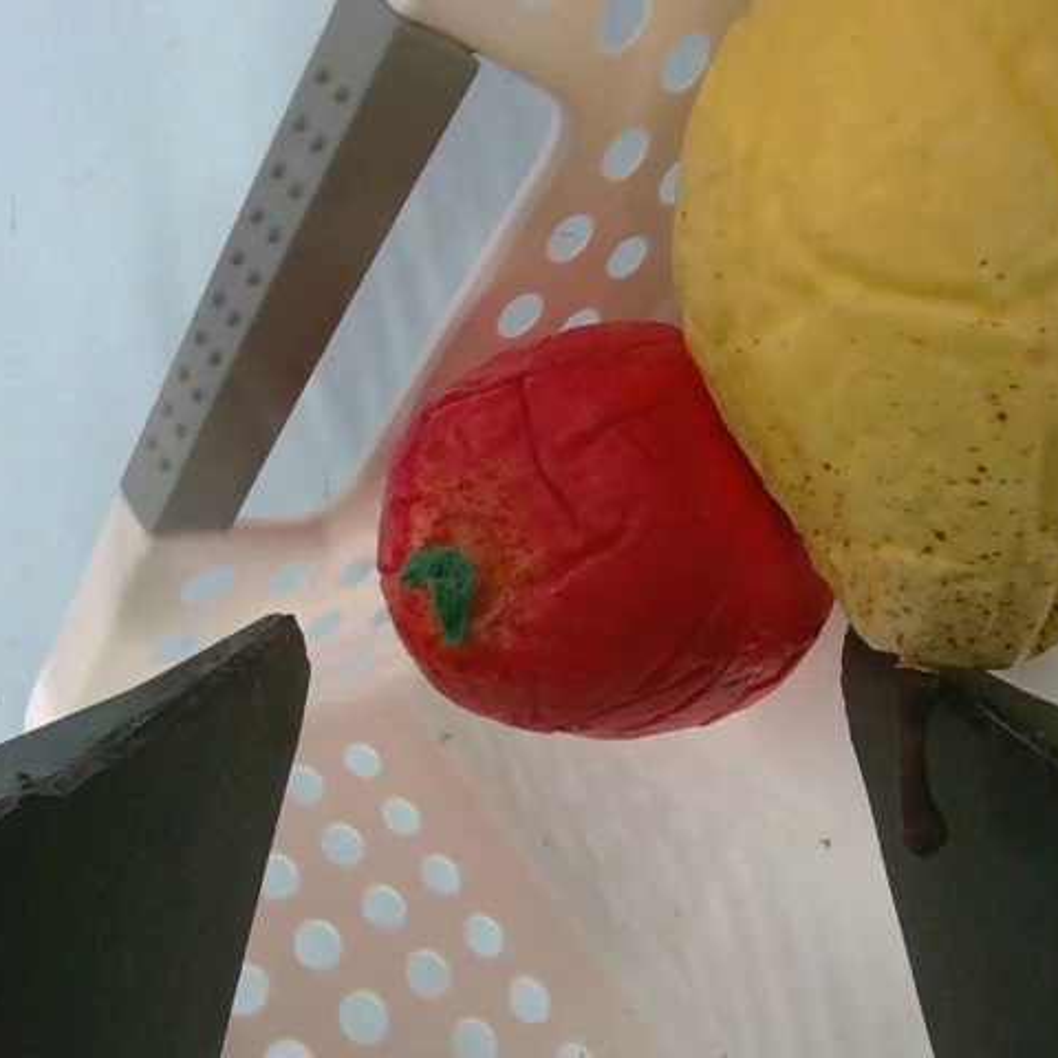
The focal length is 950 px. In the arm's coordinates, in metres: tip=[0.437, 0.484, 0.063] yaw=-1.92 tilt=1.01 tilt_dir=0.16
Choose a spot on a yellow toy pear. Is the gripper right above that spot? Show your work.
Yellow toy pear: pixel (1045, 309)
Spot straight below the gripper: (573, 641)
Gap right in the picture ≈ 0.074 m
Gap up in the picture ≈ 0.040 m
Picture right, in the arm's axes = (cos(yaw), sin(yaw)) = (cos(-1.92), sin(-1.92)) = (-0.342, -0.940)
Picture up, in the arm's axes = (-sin(yaw), cos(yaw)) = (0.940, -0.342)
Move = gap right × picture right + gap up × picture up = 0.074 × (-0.342, -0.940) + 0.040 × (0.940, -0.342) = (0.012, -0.083) m
Target = tip + move = (0.437, 0.484) + (0.012, -0.083) = (0.449, 0.401) m
Length of the move = √(0.012² + (-0.083)²) = 0.084 m
Lined up (within 0.02 m)? 0.084 ≥ 0.02, so no
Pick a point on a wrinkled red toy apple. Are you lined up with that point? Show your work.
Wrinkled red toy apple: pixel (583, 541)
Spot straight below the gripper: (573, 641)
Gap right in the picture ≈ 0.021 m
Gap up in the picture ≈ 0.018 m
Picture right, in the arm's axes = (cos(yaw), sin(yaw)) = (cos(-1.92), sin(-1.92)) = (-0.342, -0.940)
Picture up, in the arm's axes = (-sin(yaw), cos(yaw)) = (0.940, -0.342)
Move = gap right × picture right + gap up × picture up = 0.021 × (-0.342, -0.940) + 0.018 × (0.940, -0.342) = (0.010, -0.026) m
Target = tip + move = (0.437, 0.484) + (0.010, -0.026) = (0.447, 0.458) m
Length of the move = √(0.010² + (-0.026)²) = 0.028 m
Lined up (within 0.02 m)? 0.028 ≥ 0.02, so no
